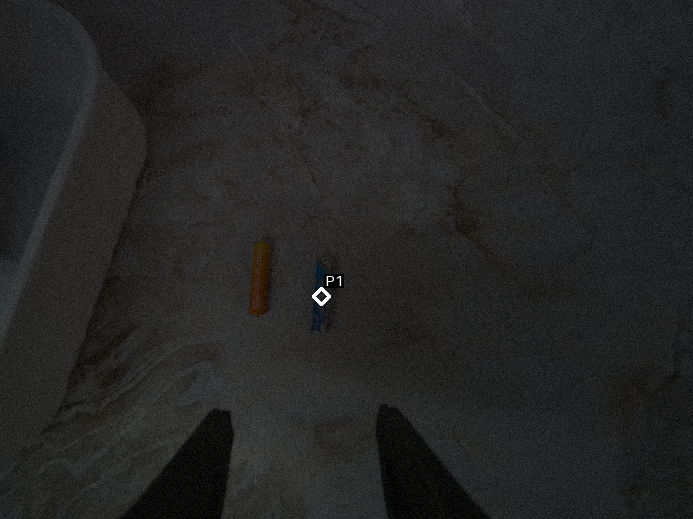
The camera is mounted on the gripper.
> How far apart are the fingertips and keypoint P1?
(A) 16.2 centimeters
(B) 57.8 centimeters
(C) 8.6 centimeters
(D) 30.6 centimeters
(C)
